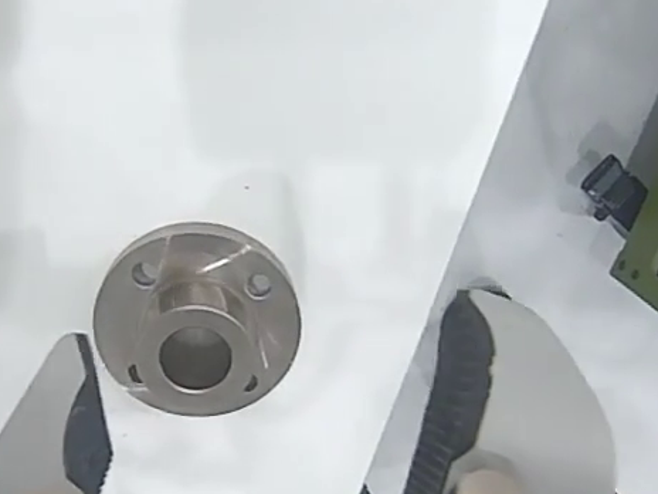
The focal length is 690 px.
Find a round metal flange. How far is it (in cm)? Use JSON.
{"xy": [193, 325], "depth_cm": 17.0}
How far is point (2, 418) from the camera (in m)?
0.20
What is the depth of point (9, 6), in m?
0.15
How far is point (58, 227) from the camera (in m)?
0.18
